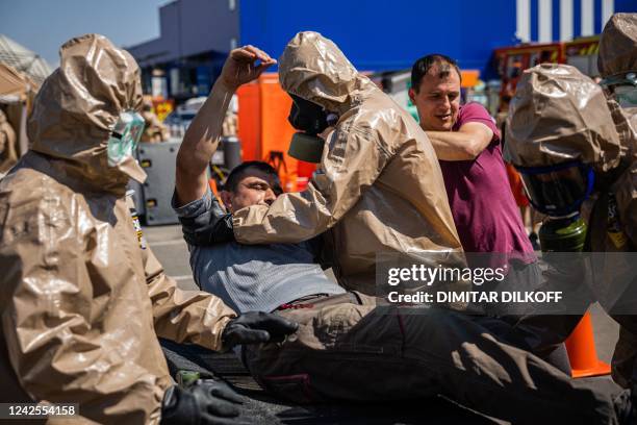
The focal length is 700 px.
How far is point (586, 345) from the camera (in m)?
4.027
